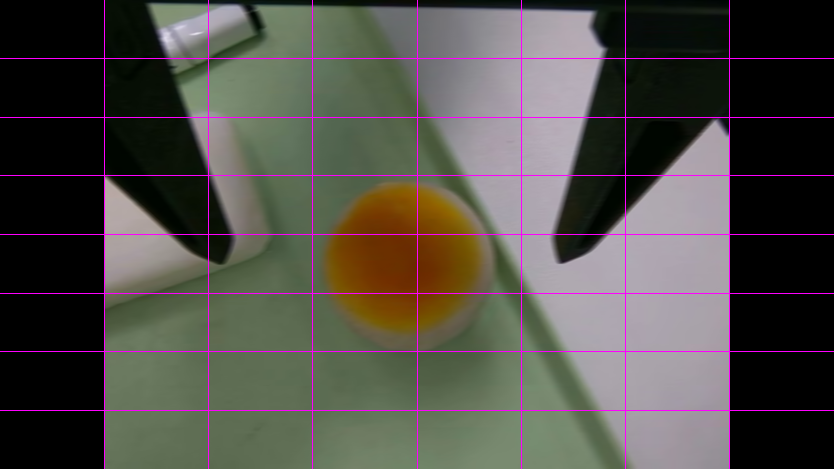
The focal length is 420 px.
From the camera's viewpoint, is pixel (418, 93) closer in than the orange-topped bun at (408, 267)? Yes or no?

No

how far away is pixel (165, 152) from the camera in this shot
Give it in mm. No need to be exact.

Close to 88 mm.

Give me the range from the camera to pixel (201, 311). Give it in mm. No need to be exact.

About 172 mm from the camera.

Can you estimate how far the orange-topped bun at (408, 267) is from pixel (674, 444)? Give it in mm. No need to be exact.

Looks like 138 mm.

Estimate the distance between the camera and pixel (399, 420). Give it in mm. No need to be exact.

Depth: 168 mm.

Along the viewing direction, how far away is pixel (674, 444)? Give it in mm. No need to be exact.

About 174 mm.

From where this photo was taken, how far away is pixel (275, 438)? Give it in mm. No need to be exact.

Roughly 163 mm from the viewpoint.

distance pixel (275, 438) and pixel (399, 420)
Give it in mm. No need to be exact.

~48 mm

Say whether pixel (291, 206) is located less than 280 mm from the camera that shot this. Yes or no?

Yes

